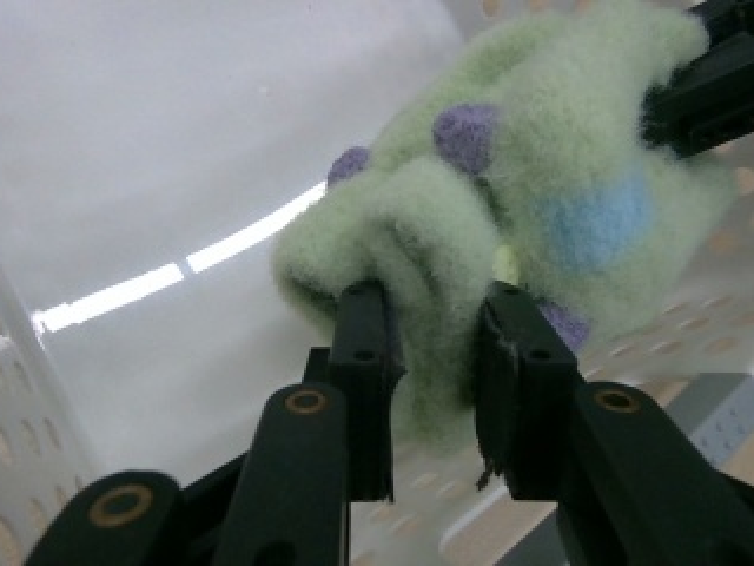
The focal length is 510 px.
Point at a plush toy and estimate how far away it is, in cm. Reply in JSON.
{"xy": [507, 185], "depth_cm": 9.7}
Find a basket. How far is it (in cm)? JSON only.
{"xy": [118, 135], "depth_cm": 16.1}
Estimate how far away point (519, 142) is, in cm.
9.3
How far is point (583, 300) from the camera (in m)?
0.101
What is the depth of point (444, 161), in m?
0.098
